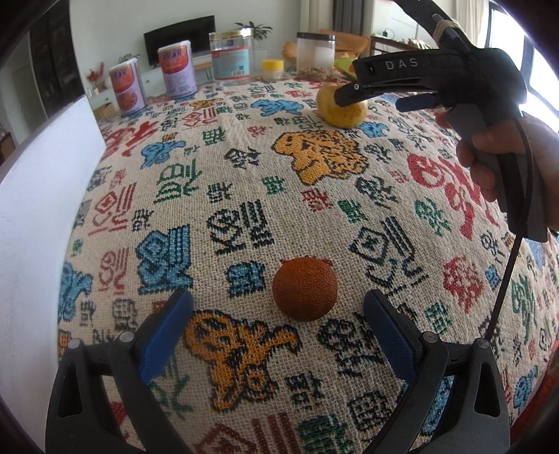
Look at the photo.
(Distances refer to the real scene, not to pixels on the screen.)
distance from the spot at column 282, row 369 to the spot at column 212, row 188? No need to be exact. 0.14 meters
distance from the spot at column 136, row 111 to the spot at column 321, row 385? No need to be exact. 0.51 meters
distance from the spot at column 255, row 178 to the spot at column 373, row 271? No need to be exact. 0.12 meters
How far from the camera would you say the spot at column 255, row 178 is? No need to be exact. 0.17 meters
